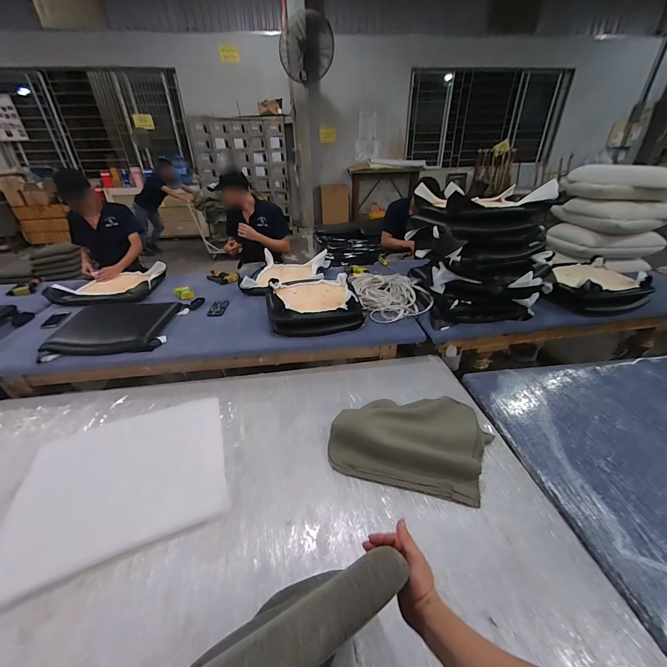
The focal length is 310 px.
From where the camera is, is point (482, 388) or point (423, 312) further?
point (423, 312)

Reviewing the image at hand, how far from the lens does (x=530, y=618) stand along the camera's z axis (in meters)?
0.69

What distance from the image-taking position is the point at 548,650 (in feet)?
2.10

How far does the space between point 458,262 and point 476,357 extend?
0.54m

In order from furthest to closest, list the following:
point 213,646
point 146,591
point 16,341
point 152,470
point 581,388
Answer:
point 16,341 > point 581,388 > point 152,470 > point 146,591 > point 213,646

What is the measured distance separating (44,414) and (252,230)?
1.51m

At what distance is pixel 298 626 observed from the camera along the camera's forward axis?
40.8cm

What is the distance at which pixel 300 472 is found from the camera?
1013 mm

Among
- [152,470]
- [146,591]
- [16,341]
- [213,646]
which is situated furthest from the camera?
[16,341]

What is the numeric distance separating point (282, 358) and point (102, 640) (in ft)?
3.31

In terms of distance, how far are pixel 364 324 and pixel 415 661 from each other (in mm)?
1128

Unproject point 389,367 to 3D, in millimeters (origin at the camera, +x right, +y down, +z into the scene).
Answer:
(266, 161, 1483)

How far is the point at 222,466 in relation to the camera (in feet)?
3.29

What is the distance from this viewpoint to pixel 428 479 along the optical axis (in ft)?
3.15

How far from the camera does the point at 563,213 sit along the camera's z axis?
2021 millimetres

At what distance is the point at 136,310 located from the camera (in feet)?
5.51

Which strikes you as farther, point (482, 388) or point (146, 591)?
point (482, 388)

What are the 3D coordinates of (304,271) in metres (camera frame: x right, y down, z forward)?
(-0.193, -0.410, 2.075)

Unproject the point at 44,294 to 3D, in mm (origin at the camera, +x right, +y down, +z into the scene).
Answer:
(-1628, -222, 1770)

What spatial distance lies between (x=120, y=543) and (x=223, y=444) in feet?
1.16

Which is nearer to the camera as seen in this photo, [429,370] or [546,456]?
[546,456]

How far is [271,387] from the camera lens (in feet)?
4.49

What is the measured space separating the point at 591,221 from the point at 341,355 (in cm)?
179.8
